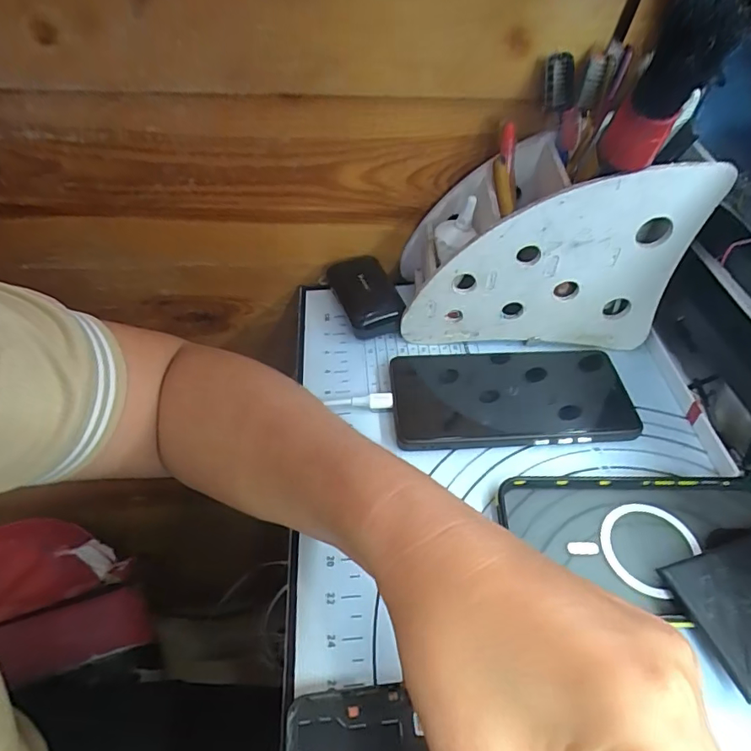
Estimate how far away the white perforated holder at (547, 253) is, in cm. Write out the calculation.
Edges: (402, 335), (735, 169)
Real size ≈ 26.7 cm
Apparent size = sqrt((735 - 402)^2 + (335 - 169)^2) = 372 px
Focal length ≈ 500 px
Depth = focal length * real size / apparent size = 500 * 26.7 / 372 = 35.9 cm
